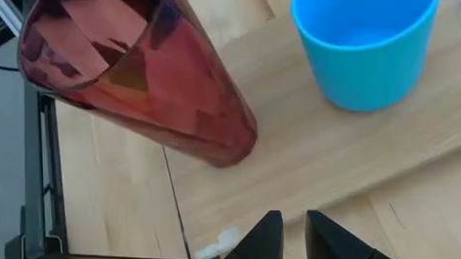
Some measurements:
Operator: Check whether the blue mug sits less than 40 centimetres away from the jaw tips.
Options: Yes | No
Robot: Yes
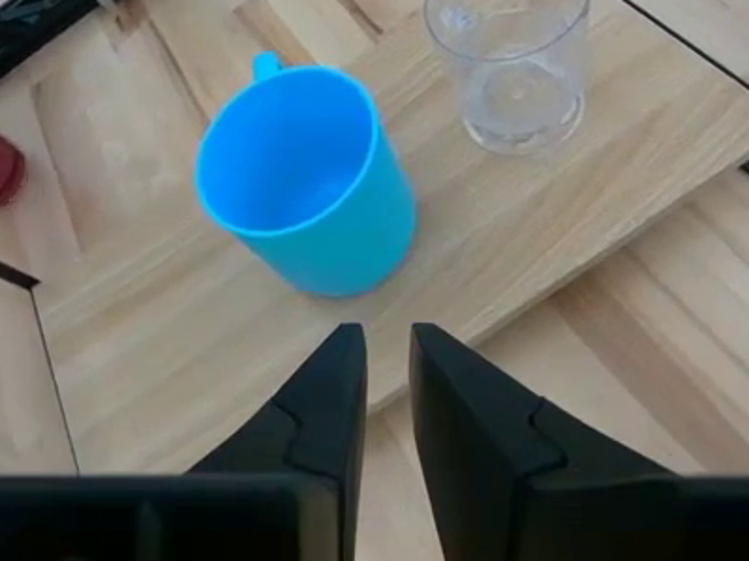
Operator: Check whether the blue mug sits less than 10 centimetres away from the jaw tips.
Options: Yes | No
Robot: No
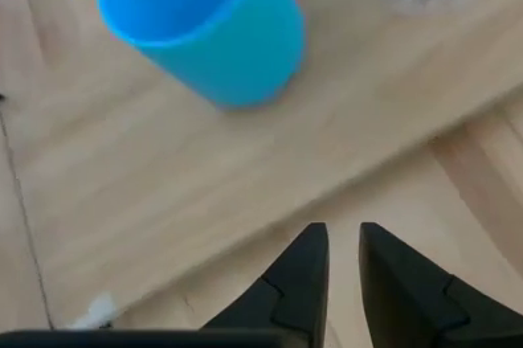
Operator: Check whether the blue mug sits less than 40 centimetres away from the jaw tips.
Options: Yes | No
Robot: Yes
